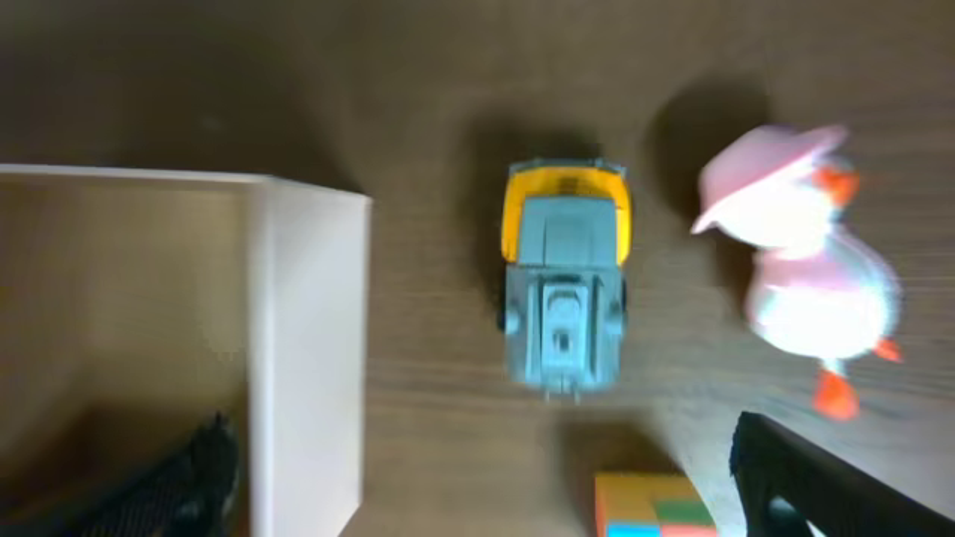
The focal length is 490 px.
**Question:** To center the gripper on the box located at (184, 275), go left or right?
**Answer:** Left

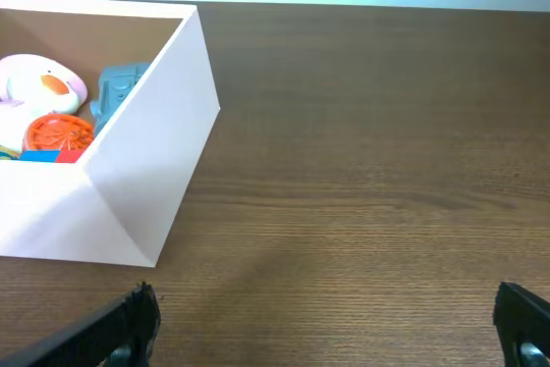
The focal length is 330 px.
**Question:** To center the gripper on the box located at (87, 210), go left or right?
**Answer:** Left

